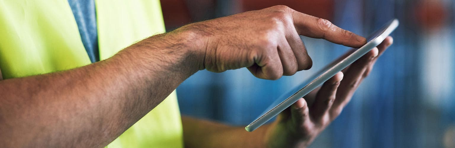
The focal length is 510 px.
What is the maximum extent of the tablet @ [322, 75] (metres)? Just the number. 0.215
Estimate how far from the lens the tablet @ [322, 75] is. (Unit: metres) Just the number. 0.580
